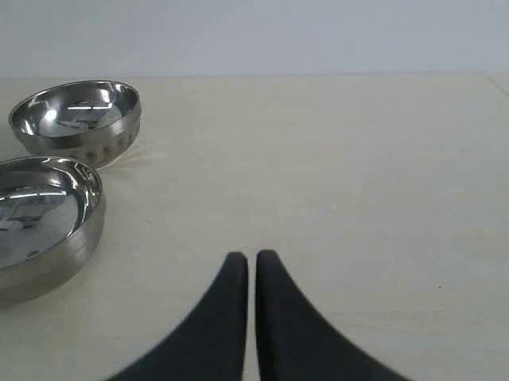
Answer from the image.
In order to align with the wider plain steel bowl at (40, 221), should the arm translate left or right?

left

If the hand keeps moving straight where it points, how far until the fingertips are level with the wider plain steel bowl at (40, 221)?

20.8 centimeters

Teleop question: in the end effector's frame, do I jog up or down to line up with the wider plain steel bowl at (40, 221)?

down

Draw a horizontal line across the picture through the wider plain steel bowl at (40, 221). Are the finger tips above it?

no

